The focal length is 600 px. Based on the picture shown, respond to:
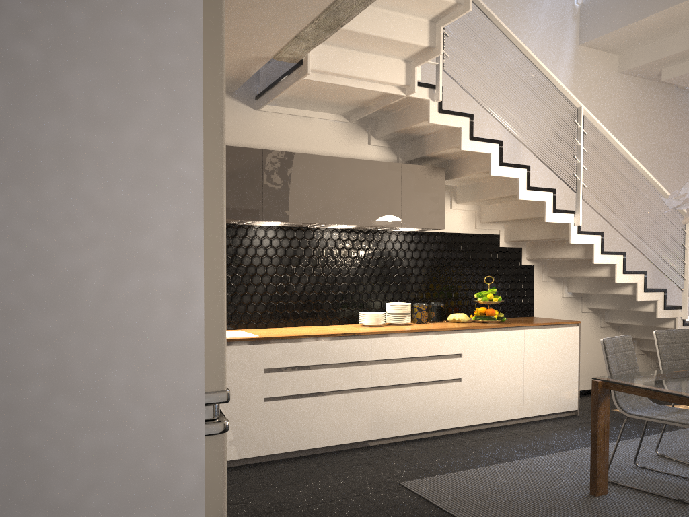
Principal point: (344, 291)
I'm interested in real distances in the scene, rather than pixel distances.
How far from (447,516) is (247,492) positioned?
1.21 metres

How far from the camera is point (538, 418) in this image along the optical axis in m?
5.41

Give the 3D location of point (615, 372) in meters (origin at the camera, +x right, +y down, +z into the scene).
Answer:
(1.76, 0.53, 3.86)

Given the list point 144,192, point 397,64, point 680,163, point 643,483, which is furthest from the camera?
point 680,163

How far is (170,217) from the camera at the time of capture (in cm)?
47

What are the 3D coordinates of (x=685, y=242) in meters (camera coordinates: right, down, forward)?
(3.29, -0.47, 5.73)

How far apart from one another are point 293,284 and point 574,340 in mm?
2695

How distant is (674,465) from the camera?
4.14 metres

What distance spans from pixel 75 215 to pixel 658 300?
609 cm

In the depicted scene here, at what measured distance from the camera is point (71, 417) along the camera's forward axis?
44 centimetres

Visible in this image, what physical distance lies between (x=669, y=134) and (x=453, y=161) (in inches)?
138

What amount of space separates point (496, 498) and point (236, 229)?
8.78 ft

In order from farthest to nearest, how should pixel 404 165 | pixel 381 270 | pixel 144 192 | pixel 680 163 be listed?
pixel 680 163, pixel 381 270, pixel 404 165, pixel 144 192

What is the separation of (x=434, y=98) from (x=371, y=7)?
0.90 metres

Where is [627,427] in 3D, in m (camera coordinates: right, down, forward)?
(2.45, 1.18, 5.16)

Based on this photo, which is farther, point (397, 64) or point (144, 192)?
point (397, 64)

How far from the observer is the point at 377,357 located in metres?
4.57

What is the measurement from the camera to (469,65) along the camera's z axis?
4.47m

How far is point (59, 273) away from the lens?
44cm

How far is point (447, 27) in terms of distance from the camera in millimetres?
4361

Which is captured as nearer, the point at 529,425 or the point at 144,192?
the point at 144,192

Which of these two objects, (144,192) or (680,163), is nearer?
(144,192)

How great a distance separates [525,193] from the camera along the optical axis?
483 cm
